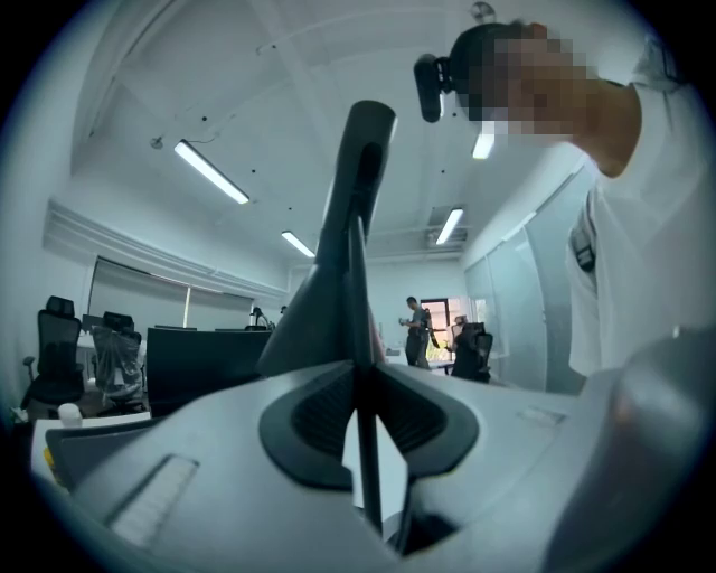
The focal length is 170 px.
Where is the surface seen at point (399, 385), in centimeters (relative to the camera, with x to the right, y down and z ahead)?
(1.9, 5.2, 7.5)

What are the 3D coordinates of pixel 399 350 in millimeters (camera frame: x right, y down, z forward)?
(649, 1163, 2670)

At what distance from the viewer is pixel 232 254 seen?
3451 millimetres

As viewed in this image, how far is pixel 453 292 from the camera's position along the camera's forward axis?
15.016ft

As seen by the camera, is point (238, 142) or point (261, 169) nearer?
point (238, 142)

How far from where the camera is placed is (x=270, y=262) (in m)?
4.837

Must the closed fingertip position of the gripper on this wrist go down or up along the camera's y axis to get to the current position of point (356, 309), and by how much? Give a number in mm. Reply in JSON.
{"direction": "up", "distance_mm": 36}

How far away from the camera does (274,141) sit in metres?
1.910

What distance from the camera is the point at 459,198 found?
3.129m

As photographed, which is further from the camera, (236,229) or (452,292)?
(452,292)

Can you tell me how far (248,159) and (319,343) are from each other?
11.043 feet

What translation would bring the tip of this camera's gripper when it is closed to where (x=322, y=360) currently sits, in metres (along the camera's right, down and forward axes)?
(-0.036, 0.004, 0.004)

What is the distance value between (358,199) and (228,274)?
431.6cm

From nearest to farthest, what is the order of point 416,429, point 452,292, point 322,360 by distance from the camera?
1. point 416,429
2. point 322,360
3. point 452,292

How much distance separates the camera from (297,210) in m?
3.470

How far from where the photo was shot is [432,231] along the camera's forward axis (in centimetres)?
423.7

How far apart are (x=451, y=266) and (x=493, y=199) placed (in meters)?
2.360

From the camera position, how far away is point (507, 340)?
264.9 cm

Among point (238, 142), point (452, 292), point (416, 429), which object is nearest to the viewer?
point (416, 429)

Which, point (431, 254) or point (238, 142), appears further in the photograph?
point (431, 254)

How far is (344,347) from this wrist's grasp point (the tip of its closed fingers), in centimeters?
2.2

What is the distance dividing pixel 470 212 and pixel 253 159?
4.618m

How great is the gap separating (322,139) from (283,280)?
4547 mm

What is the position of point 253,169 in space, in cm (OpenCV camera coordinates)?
(-185.2, -192.9, 229.7)

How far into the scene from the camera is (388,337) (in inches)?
174.56

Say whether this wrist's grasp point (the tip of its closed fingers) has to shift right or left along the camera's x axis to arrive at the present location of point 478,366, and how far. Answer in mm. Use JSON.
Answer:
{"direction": "right", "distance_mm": 1102}

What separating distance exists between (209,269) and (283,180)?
229.8 cm
